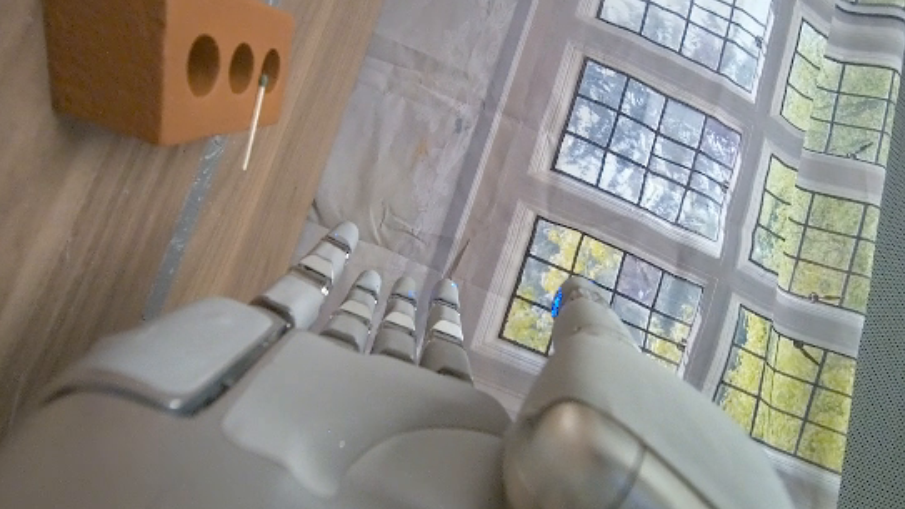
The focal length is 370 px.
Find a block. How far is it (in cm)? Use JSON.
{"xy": [152, 49], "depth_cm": 12.0}
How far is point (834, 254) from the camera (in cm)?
60.5
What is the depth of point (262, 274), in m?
0.392
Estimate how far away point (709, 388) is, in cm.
53.8
